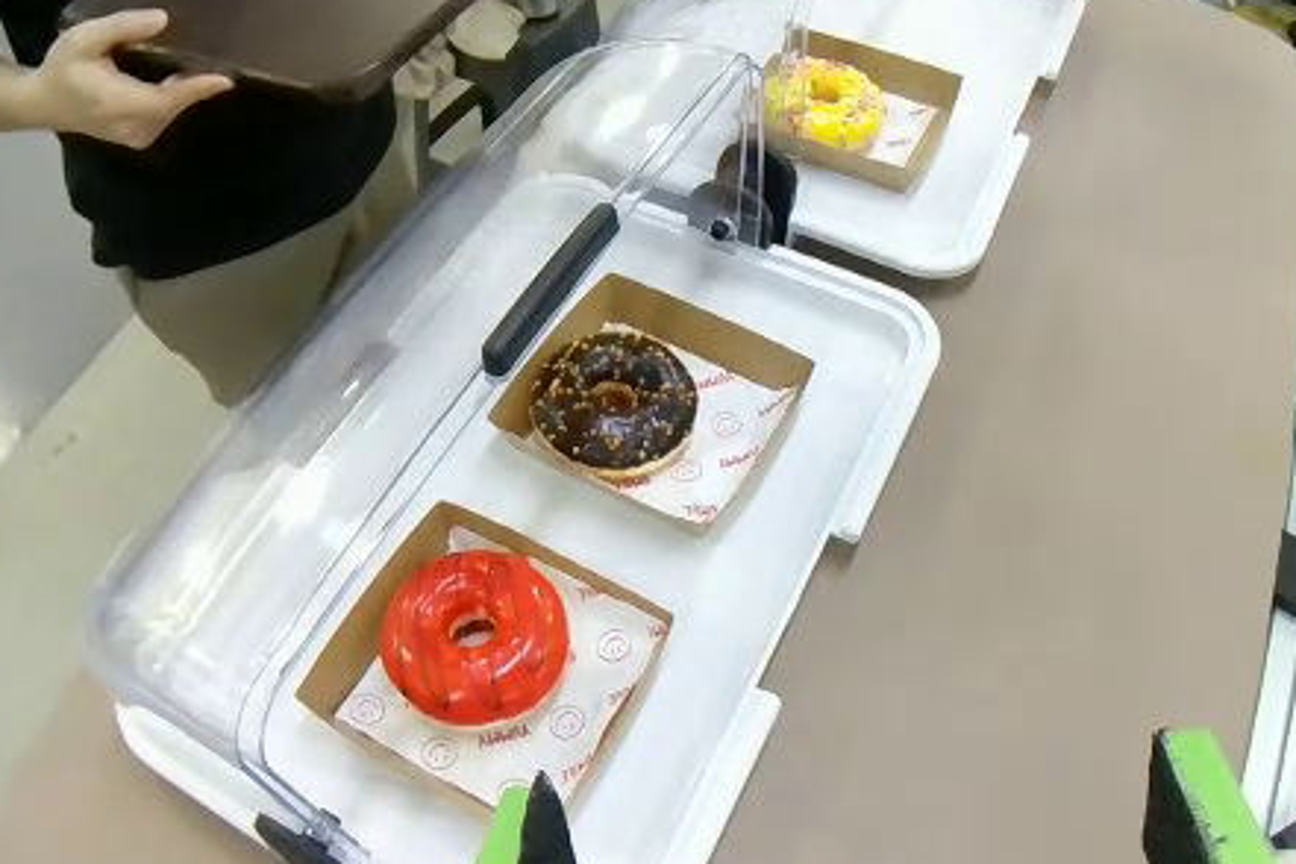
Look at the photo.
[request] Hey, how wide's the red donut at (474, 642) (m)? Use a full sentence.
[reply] The true width of the red donut at (474, 642) is 0.089 meters.
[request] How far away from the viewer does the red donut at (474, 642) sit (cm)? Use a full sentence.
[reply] The red donut at (474, 642) appears at a camera distance of 49.7 centimeters.
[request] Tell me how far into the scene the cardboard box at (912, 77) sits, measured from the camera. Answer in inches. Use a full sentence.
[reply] Relative to the camera, the cardboard box at (912, 77) sits at a depth of 31.4 inches.
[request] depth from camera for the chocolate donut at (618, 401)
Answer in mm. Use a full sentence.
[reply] The distance from the camera to the chocolate donut at (618, 401) is 586 millimeters.
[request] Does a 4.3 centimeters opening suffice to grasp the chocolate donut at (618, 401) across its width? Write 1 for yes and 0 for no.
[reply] 0
